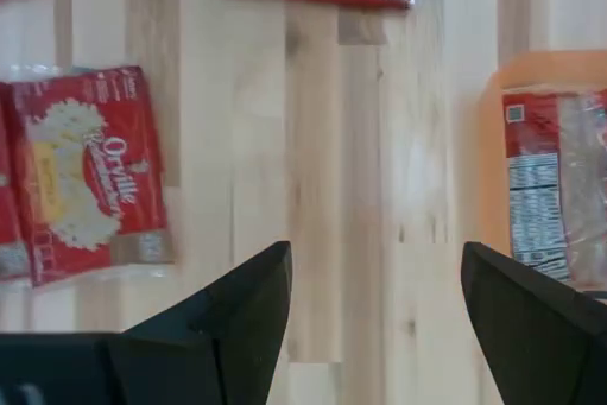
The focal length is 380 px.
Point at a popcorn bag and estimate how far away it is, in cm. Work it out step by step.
Position in the image: (83, 130)
Endpoints: (74, 77), (103, 267)
Size in pixels = sqrt((103 - 74)^2 + (267 - 77)^2) = 192 px
True size ≈ 14.8 cm
Depth = focal length * true size / size in pixels = 380 * 14.8 / 192 = 29.3 cm
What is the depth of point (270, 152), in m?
0.300
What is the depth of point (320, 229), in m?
0.296
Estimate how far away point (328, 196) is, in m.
0.298
